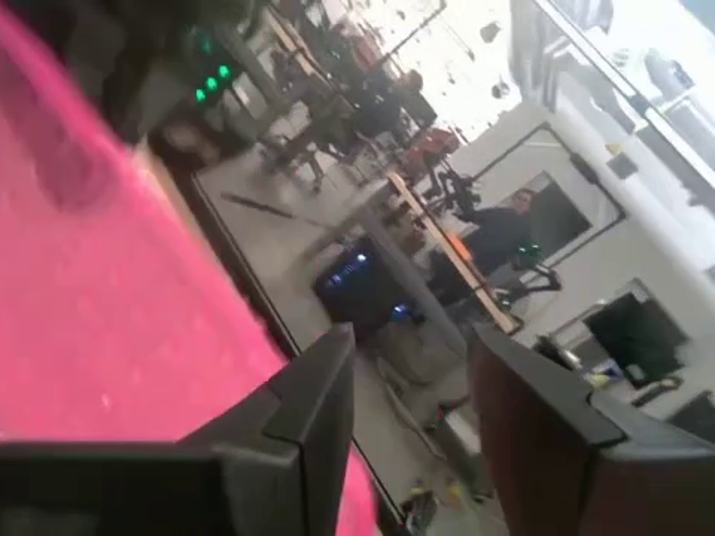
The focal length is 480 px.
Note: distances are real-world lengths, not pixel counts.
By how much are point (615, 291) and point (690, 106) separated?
1.356 m

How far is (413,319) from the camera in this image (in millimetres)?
3395

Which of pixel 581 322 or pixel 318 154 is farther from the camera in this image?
pixel 318 154

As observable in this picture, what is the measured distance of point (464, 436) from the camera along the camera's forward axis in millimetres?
3229

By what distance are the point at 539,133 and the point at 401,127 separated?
1054mm

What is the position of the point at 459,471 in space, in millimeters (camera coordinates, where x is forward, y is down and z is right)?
(3114, 1313, 660)

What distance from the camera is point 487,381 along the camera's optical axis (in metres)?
0.089

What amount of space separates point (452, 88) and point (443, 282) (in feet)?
5.047

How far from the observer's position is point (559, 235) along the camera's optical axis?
11.558 ft

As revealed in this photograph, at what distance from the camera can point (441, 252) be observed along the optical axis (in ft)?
11.751

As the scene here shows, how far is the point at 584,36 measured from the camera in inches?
139.29

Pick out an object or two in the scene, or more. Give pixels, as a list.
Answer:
- pink lid [36, 298]

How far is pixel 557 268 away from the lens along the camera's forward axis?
3493mm

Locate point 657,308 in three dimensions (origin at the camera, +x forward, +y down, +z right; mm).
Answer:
(3329, 285, 2094)

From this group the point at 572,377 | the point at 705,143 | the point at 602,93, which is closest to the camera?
the point at 572,377

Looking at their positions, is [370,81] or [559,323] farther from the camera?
[370,81]

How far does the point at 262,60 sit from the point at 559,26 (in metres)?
2.299

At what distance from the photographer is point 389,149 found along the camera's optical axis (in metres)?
3.776
